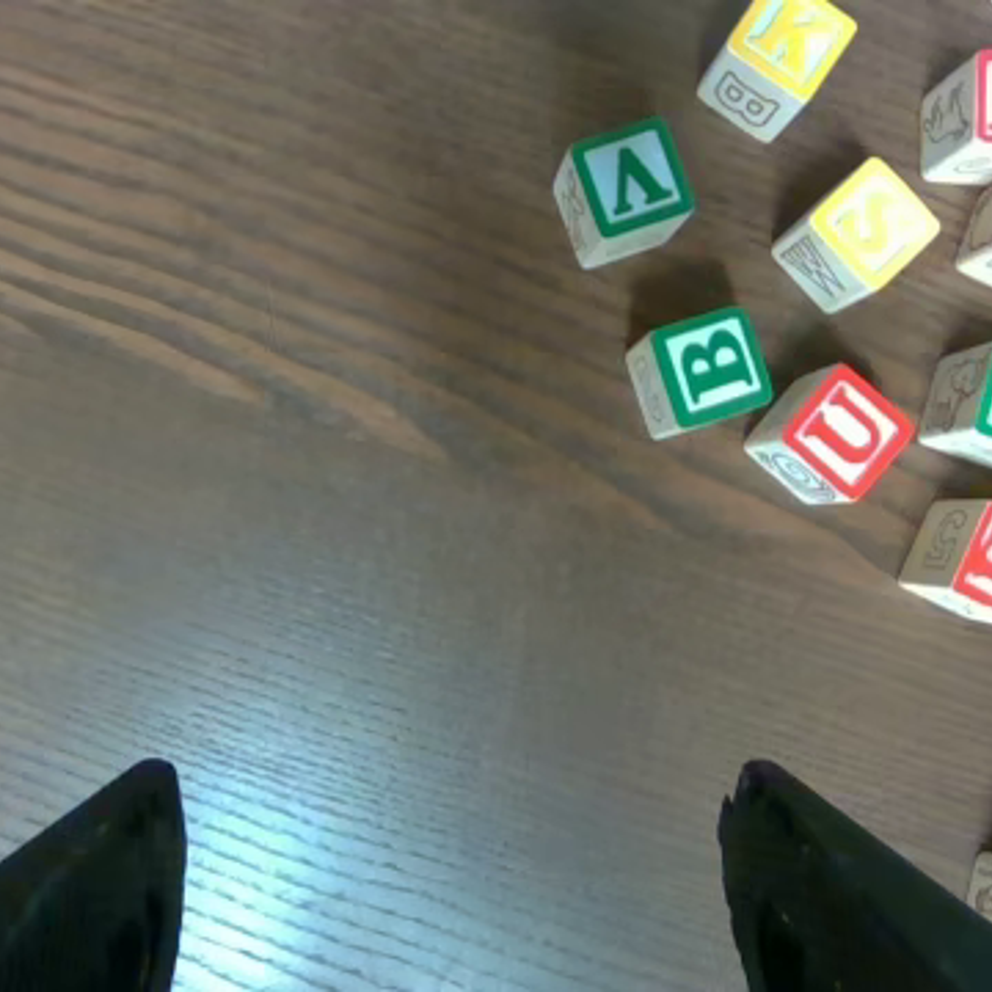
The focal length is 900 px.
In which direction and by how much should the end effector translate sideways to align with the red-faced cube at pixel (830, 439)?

right: 0.111 m

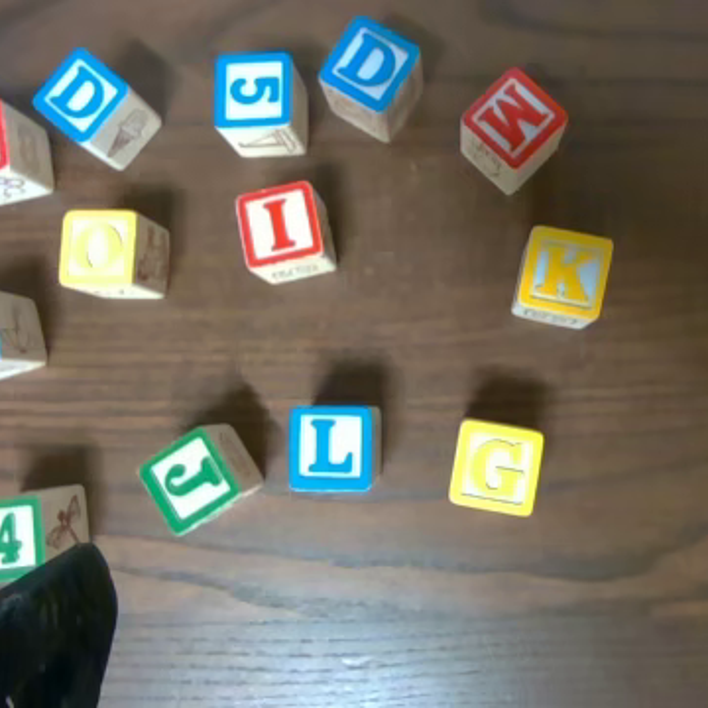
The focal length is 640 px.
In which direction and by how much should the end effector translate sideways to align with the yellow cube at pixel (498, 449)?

right: 0.029 m

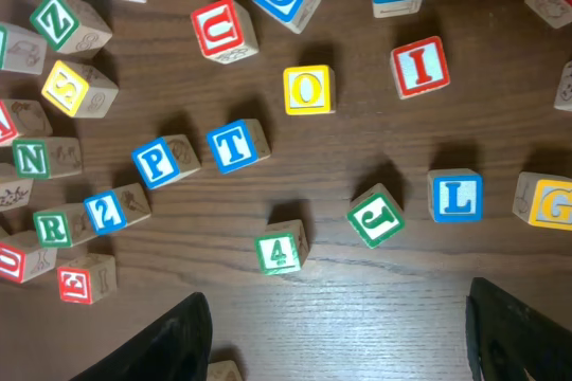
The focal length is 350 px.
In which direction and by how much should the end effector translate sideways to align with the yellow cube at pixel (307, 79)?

left: 0.015 m

